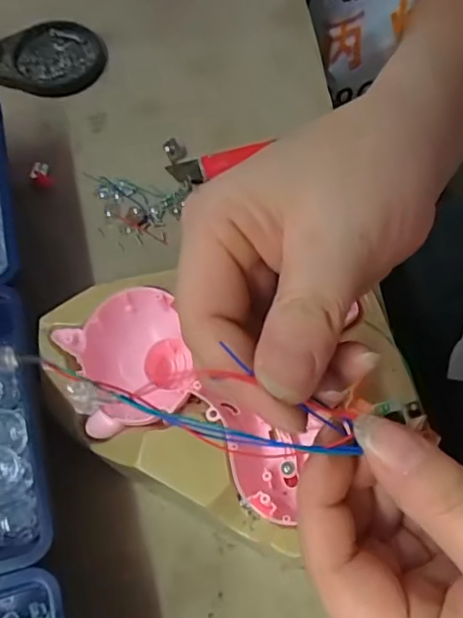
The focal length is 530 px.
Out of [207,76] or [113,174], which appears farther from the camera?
[207,76]

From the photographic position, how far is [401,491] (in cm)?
12.8

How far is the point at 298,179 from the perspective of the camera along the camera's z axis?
152mm

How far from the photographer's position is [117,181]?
0.396 m

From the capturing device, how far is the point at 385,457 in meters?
0.131

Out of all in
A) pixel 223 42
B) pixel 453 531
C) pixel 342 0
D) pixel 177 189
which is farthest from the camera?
pixel 342 0

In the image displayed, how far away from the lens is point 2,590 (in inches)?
9.01

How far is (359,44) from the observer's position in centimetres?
78.7

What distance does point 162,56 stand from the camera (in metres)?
0.440

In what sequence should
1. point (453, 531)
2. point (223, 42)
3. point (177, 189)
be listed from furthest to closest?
point (223, 42)
point (177, 189)
point (453, 531)

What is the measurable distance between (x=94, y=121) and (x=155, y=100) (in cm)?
4.8

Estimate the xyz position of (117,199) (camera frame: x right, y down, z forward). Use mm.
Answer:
(-76, -73, 388)

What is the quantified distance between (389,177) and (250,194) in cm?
3.9

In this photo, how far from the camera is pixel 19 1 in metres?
0.520

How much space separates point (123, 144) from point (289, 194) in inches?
11.55

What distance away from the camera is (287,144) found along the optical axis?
159 mm

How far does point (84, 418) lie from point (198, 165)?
0.199 meters

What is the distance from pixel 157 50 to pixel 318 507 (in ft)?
1.319

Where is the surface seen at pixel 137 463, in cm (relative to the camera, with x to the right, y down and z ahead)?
(-4.5, 7.6, 25.6)

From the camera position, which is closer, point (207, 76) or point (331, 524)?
point (331, 524)

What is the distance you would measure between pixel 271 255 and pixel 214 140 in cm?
29.7

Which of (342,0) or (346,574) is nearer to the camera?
(346,574)

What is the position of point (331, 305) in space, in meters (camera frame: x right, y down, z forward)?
(0.027, 0.000, 0.139)
